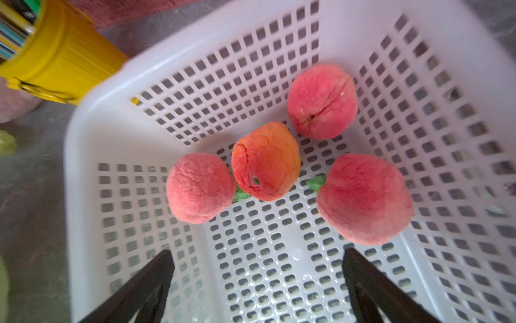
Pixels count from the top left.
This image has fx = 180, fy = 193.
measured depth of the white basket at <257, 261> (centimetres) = 19.2
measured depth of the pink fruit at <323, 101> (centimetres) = 14.8
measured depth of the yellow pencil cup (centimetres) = 18.7
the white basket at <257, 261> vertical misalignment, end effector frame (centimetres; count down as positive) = 9.0
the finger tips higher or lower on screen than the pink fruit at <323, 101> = lower
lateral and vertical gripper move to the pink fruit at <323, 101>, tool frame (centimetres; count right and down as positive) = [5.5, -6.0]
